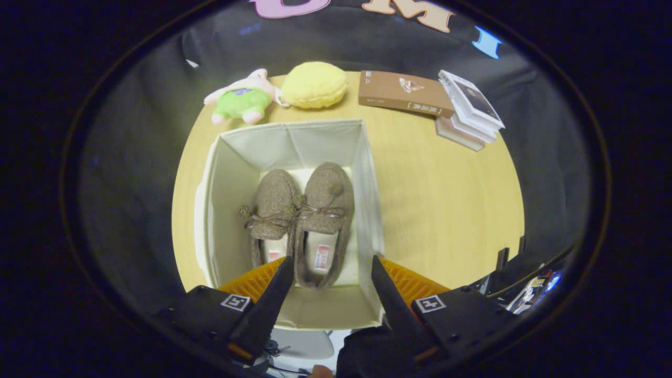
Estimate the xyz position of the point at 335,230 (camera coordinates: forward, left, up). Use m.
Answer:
(0.255, 0.006, -0.060)

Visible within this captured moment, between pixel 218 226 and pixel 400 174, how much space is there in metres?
0.349

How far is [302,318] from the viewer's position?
159 millimetres

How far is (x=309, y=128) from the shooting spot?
0.196 m

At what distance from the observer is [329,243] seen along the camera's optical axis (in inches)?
11.04

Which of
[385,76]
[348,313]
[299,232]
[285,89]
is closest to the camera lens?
[348,313]

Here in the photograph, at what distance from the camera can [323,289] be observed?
0.246m

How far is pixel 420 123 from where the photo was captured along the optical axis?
399mm

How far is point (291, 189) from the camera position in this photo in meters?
0.276

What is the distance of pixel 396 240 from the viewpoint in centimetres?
31.4

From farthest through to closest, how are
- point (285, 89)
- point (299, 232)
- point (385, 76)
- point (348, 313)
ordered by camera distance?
point (385, 76) → point (285, 89) → point (299, 232) → point (348, 313)

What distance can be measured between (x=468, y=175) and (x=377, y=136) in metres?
0.278

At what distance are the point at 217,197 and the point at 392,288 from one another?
0.221 m

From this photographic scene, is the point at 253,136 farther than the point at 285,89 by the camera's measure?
No

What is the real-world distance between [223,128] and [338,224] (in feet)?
1.409

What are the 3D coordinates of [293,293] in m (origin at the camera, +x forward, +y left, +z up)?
(0.243, 0.080, -0.193)

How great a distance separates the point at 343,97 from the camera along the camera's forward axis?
1.321ft

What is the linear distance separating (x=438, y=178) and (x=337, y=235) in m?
0.280

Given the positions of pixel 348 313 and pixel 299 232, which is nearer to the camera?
pixel 348 313

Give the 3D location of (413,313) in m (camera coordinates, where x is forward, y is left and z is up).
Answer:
(0.062, -0.038, -0.070)

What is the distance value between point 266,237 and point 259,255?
0.182 ft

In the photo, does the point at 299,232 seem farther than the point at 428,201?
No

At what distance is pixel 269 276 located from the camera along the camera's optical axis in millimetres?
108
